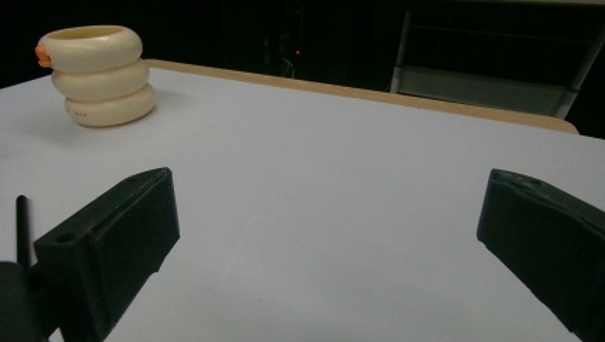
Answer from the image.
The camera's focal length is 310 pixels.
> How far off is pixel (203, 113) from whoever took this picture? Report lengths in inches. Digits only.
15.8
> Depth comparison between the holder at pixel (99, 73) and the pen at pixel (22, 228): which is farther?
holder
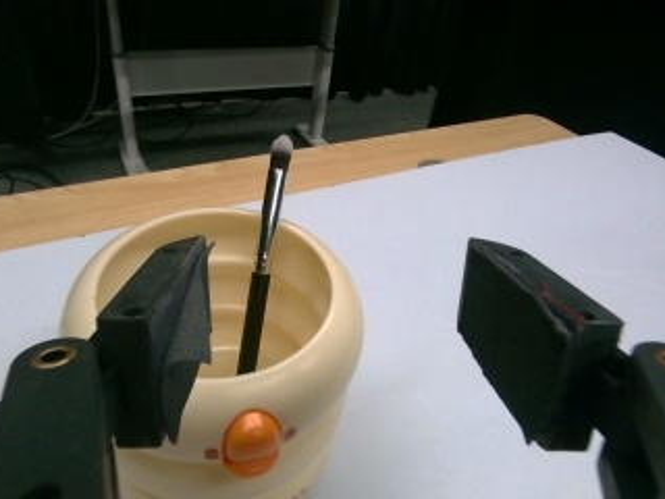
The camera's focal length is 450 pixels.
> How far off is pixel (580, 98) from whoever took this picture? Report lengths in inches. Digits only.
48.7
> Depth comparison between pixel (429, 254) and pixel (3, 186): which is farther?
pixel (3, 186)
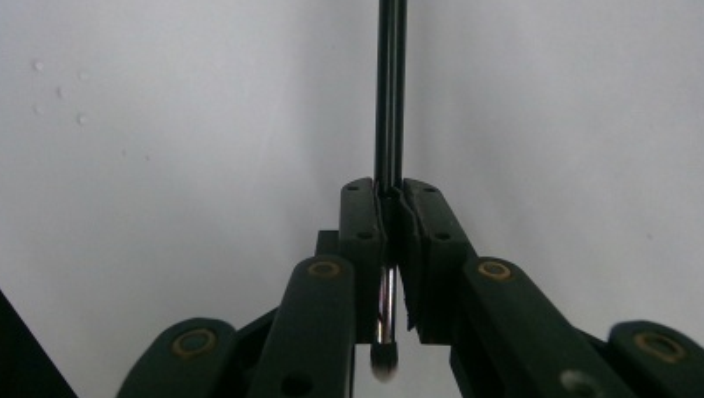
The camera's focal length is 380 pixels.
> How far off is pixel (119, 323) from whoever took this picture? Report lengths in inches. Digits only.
5.5
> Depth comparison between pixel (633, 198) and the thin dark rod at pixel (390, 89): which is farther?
pixel (633, 198)
